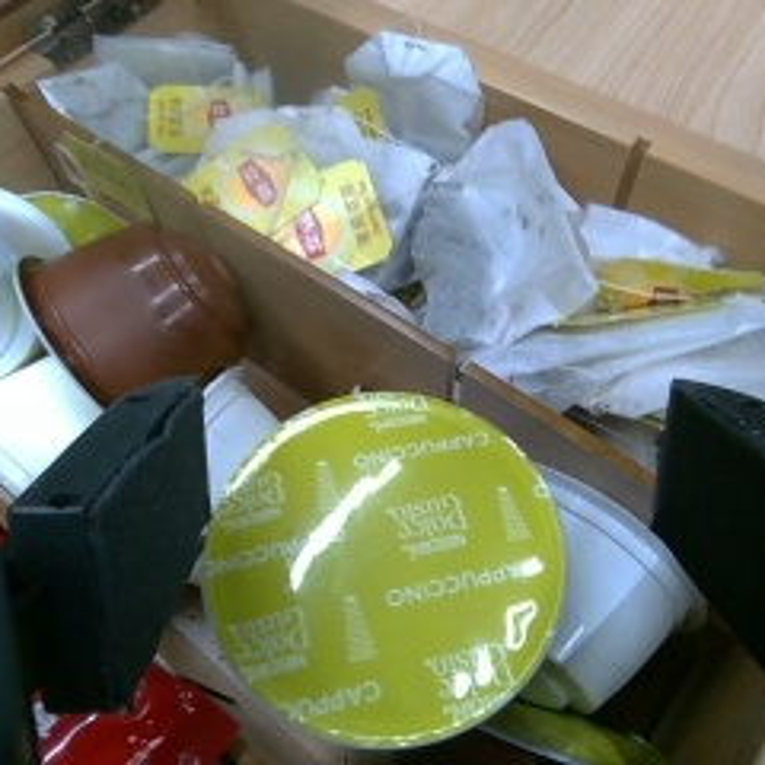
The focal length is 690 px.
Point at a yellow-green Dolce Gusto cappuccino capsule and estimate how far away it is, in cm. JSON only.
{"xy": [384, 588], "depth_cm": 9.7}
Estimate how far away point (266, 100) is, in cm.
19.9
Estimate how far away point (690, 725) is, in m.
0.123
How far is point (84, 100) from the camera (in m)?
0.178
